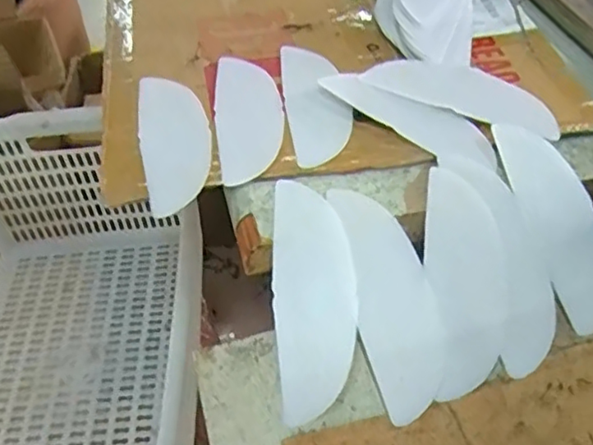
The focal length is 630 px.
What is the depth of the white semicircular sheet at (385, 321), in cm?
51.3
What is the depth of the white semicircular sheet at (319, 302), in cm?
51.2
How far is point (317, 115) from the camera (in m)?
0.63
